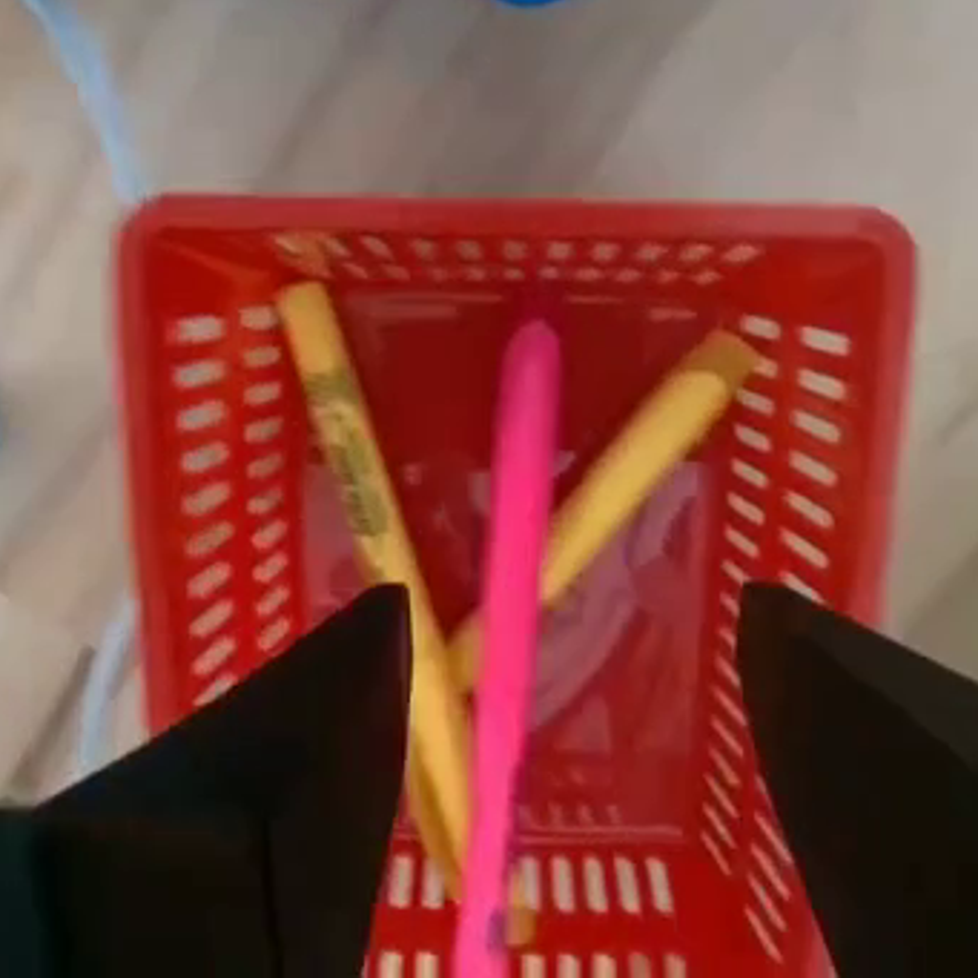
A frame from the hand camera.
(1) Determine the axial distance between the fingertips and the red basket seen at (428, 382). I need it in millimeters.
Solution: Around 87 mm forward.
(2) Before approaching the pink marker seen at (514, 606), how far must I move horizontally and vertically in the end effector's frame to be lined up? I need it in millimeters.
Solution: Move 7 mm left and 27 mm down.
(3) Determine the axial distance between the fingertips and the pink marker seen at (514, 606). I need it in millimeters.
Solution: Around 56 mm forward.
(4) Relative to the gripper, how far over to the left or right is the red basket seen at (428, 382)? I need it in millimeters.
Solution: Probably 24 mm left.
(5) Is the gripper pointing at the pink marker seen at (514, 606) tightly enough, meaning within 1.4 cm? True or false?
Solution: false
